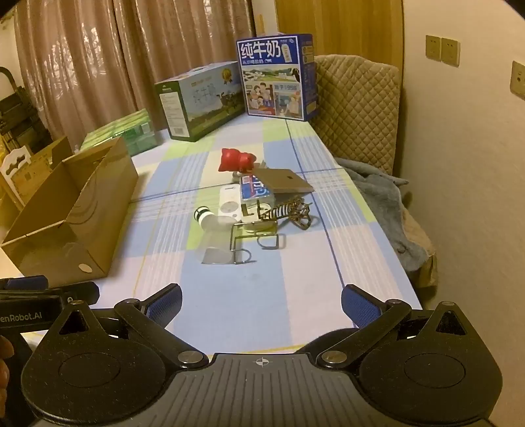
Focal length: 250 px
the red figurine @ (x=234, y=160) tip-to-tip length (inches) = 2.7
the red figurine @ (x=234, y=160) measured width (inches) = 1.7
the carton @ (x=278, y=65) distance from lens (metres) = 0.616
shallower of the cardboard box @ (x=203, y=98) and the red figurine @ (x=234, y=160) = red figurine
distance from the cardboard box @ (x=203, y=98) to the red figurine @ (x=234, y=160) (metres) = 0.348
